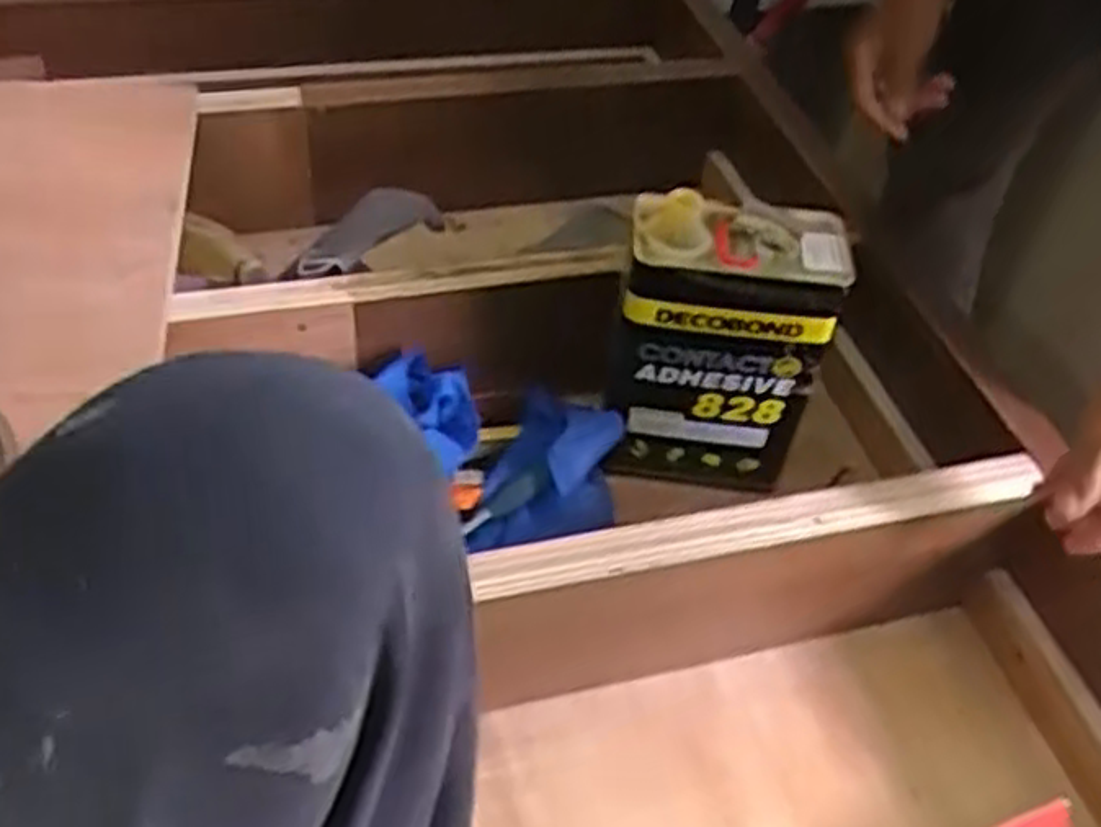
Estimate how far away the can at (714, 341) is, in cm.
88.2
